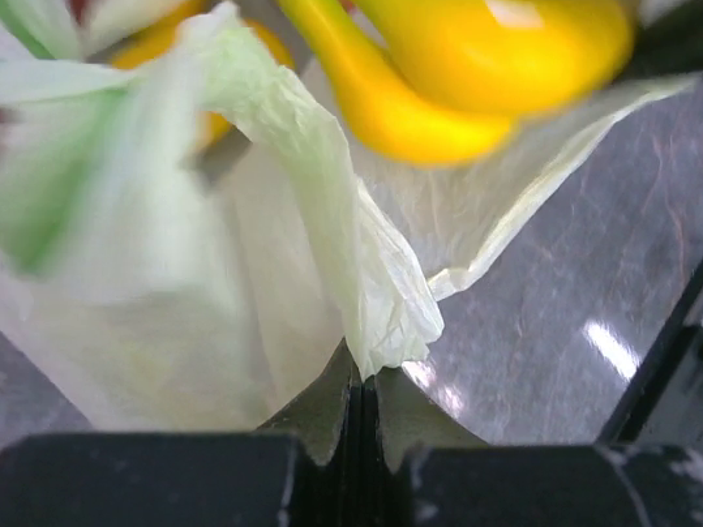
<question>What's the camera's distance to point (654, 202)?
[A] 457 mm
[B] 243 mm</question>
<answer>[A]</answer>
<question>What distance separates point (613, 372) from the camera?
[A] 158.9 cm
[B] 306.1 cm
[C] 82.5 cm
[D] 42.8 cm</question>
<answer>[D]</answer>
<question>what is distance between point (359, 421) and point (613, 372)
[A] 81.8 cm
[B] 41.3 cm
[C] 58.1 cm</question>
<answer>[B]</answer>
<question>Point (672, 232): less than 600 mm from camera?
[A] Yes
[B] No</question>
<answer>[A]</answer>
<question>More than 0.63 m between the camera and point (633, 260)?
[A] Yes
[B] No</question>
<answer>[B]</answer>
